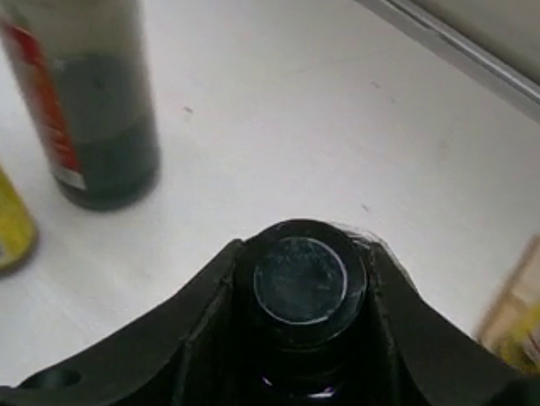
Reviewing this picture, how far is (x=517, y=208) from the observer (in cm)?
42.9

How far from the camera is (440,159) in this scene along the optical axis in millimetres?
446

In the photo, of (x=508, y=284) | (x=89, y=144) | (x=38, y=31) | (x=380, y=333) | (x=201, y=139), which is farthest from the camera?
(x=201, y=139)

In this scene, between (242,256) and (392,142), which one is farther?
(392,142)

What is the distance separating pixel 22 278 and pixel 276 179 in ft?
0.522

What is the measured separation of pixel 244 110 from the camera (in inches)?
17.97

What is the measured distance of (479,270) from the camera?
40.6 cm

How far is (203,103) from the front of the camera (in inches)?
17.99

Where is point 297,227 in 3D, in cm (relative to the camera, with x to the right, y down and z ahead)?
(0.5, 0.5, 12.8)

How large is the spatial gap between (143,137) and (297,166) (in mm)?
106

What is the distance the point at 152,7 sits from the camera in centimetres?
49.9

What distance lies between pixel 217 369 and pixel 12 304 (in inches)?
12.25

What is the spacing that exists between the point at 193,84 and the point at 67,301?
169 mm

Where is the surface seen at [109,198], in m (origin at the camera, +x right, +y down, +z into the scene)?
(-0.093, -0.003, 0.399)

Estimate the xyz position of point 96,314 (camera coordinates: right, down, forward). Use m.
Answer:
(-0.095, 0.061, 0.380)

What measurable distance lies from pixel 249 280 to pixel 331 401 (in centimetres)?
3.1

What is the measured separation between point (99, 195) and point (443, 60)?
0.267m

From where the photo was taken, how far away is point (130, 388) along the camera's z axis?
7.3cm

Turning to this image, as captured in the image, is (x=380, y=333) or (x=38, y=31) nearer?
(x=380, y=333)

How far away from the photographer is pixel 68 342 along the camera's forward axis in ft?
1.219

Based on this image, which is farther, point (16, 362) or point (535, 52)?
point (535, 52)

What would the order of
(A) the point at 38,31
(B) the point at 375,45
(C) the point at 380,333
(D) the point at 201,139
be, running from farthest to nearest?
(B) the point at 375,45, (D) the point at 201,139, (A) the point at 38,31, (C) the point at 380,333

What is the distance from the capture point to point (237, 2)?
19.98 inches
